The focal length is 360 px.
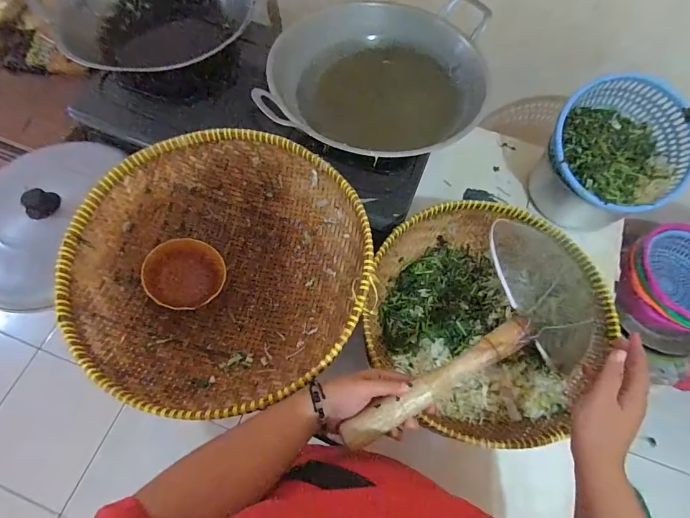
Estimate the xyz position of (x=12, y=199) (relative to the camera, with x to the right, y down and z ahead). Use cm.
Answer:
(-60.2, -10.8, 66.1)

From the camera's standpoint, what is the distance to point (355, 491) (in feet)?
1.056

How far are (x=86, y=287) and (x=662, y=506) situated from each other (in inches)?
76.89

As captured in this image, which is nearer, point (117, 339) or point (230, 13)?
point (117, 339)

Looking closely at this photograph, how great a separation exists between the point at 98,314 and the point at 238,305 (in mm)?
204

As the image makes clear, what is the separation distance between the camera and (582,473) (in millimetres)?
368

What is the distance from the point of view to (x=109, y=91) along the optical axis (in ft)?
2.624

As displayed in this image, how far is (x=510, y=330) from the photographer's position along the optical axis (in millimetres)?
422

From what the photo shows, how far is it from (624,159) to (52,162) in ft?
3.753

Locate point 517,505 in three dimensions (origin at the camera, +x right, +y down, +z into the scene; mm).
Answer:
(295, 423, 625)

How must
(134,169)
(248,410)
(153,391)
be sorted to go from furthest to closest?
(134,169), (153,391), (248,410)

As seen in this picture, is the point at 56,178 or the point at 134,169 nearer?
the point at 134,169

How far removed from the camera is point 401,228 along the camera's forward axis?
23.43 inches

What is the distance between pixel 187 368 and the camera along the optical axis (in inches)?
21.41

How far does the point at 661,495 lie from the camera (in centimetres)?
134.8

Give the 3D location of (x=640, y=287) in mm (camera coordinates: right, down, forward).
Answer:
(815, 78, 1006)

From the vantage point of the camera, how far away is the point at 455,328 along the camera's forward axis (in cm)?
59.4

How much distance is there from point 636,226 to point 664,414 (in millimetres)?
699

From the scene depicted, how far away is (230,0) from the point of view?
746 millimetres

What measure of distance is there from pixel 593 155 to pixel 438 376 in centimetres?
57.5

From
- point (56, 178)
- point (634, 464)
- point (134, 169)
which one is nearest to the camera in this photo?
point (134, 169)

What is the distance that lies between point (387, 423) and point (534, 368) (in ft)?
0.962
